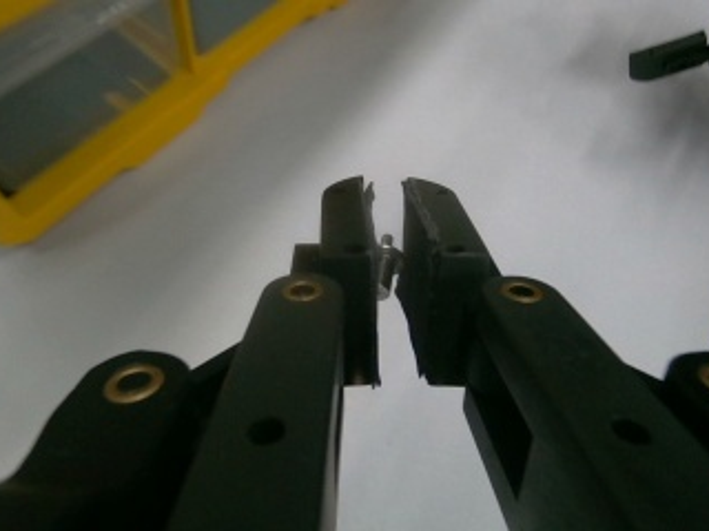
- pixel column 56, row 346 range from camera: 23.1 centimeters
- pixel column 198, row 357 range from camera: 24.1 centimeters
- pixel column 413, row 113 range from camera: 32.9 centimeters
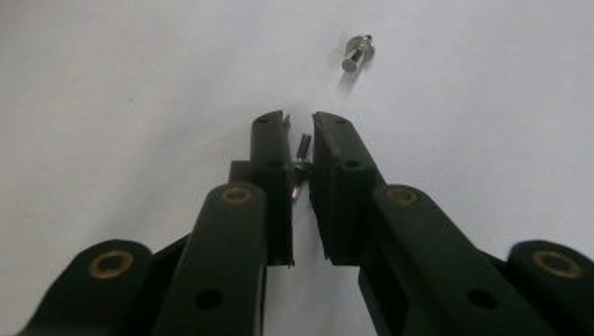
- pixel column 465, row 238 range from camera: 6.8 centimeters
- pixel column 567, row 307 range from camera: 5.5 centimeters
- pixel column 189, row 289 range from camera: 5.4 centimeters
